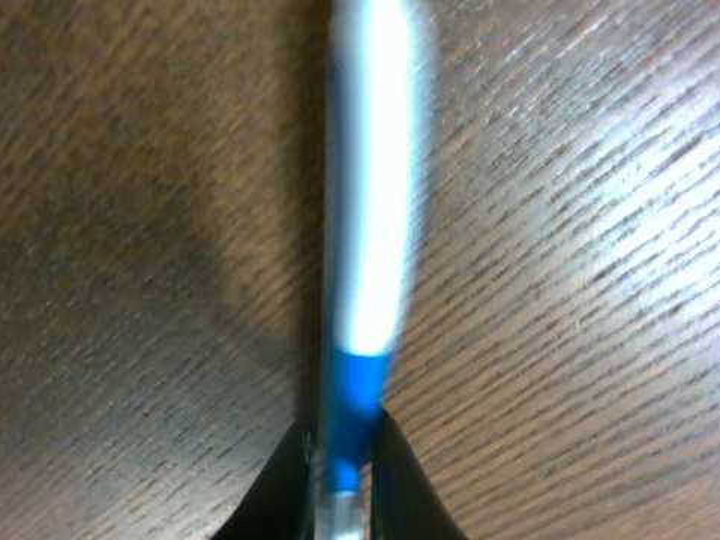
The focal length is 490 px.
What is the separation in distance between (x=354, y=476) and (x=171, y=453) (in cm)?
3.7

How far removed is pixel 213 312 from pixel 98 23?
0.046 meters

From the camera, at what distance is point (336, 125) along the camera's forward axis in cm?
6.6

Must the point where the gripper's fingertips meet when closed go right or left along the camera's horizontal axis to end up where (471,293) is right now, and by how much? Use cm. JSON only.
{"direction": "right", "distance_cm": 2.5}

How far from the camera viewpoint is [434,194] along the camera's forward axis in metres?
0.075

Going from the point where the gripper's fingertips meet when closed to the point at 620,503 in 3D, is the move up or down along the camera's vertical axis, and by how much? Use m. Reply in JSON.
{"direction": "down", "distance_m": 0.017}

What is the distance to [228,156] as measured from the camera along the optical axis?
70 millimetres

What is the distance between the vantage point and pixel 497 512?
0.110 m

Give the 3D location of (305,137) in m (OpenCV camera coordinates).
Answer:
(-0.008, -0.019, 0.069)

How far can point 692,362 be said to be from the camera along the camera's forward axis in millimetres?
93

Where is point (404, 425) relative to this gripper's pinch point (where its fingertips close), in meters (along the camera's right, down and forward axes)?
(0.015, -0.004, 0.001)

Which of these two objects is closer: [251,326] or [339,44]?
[339,44]

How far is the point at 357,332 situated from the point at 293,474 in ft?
0.078

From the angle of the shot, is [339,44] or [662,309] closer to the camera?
[339,44]

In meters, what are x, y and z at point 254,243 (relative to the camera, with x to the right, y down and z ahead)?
(-0.017, -0.004, 0.076)

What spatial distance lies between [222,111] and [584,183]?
5.5cm

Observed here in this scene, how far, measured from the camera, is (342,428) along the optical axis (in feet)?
0.296

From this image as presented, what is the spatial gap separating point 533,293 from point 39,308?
8.4 centimetres

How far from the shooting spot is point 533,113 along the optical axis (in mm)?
70

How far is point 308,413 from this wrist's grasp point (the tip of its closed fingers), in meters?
0.008

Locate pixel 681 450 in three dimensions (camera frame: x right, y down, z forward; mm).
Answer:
(67, 37, 104)

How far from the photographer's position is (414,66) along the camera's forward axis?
6.5 cm

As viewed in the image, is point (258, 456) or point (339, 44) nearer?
point (339, 44)

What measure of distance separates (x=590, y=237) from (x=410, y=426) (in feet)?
0.157

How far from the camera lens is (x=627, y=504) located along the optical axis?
11.2 centimetres
